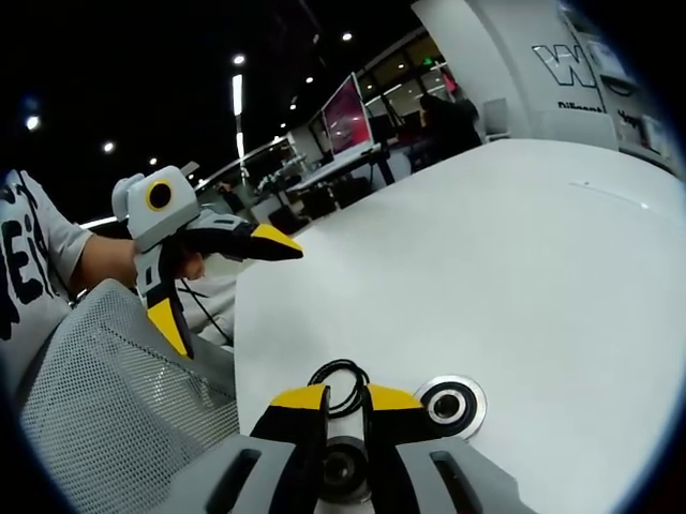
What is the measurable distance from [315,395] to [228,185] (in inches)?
171.44

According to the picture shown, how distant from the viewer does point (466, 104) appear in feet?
4.644

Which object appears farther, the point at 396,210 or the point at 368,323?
the point at 396,210

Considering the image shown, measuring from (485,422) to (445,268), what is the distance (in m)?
0.156

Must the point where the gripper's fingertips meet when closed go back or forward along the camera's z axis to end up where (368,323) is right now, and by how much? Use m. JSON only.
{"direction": "forward", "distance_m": 0.071}

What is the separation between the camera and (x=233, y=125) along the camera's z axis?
269.3 cm

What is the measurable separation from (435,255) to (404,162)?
61.40 inches

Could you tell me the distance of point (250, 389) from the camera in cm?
18.0

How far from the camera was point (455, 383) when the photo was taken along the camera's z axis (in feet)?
0.332

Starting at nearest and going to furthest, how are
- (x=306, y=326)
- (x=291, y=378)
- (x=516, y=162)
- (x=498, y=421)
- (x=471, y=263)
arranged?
(x=498, y=421) < (x=291, y=378) < (x=471, y=263) < (x=306, y=326) < (x=516, y=162)

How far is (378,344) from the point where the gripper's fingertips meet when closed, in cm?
5.2

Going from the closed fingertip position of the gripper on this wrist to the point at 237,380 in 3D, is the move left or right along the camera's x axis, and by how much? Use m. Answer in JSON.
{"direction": "left", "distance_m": 0.116}

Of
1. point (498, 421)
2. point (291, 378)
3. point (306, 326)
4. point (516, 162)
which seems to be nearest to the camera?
point (498, 421)

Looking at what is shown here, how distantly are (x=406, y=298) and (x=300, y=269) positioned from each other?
0.662ft

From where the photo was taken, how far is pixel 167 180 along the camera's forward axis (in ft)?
0.492

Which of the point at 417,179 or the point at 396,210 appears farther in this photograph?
the point at 417,179

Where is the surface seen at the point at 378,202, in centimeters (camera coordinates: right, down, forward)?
(7.3, -15.3, 48.7)

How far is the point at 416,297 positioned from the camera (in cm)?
19.9

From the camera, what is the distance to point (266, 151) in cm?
368.6

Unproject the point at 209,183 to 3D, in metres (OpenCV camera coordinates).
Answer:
(-2.611, -1.682, 3.531)

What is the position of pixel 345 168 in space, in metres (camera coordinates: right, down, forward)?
(-0.002, -0.273, 0.559)

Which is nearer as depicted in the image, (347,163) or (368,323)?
(368,323)

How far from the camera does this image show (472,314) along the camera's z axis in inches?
6.11

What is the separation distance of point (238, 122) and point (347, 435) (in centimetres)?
364.7

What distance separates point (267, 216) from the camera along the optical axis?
9.760 ft

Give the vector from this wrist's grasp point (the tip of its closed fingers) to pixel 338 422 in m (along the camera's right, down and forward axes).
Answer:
(-0.009, 0.039, 0.002)
